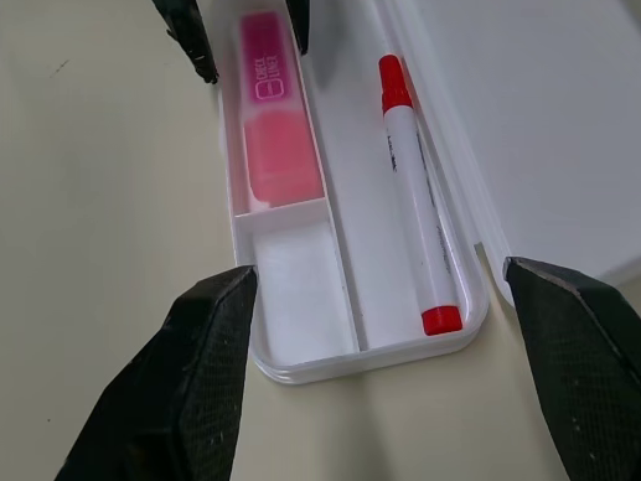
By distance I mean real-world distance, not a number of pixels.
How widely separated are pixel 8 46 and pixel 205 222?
17.8 cm

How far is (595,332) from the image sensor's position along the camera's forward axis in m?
0.068

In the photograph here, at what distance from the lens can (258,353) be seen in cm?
18.3

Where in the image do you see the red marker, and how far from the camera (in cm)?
(415, 227), 19.3 cm

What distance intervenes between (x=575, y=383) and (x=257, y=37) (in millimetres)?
222

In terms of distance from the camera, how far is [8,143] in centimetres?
24.8

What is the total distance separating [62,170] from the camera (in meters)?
0.235

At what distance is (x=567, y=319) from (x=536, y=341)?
1.5cm

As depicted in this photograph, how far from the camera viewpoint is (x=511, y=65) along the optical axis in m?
0.167

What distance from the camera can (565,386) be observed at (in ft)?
0.254

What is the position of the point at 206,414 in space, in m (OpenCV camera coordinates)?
(-0.016, 0.025, 0.070)

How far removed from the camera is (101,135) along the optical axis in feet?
0.793

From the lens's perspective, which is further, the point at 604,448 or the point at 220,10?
the point at 220,10

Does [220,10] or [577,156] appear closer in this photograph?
[577,156]

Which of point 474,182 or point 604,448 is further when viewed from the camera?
point 474,182

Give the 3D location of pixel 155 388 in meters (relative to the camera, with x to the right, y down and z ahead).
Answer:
(-0.021, 0.019, 0.064)

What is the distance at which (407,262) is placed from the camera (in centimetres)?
19.2

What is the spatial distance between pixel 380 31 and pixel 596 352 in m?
0.215
